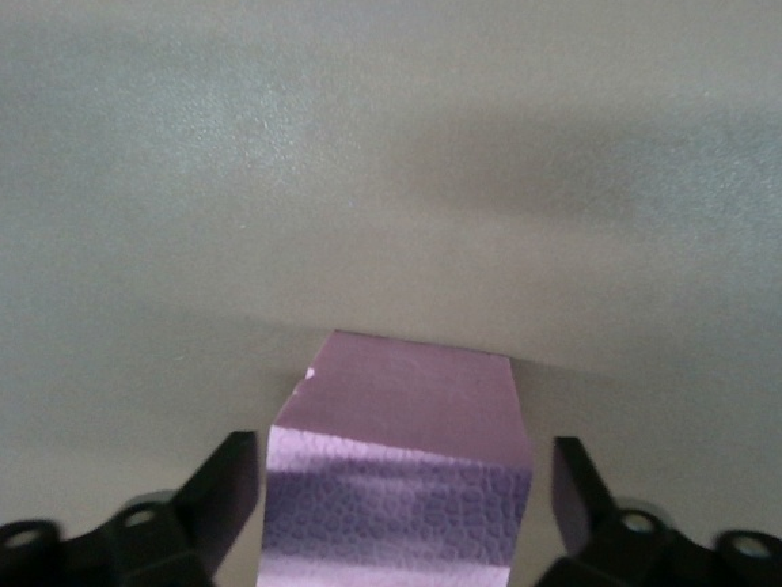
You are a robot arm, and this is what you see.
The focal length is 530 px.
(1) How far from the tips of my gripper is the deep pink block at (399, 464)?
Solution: roughly 4.9 cm
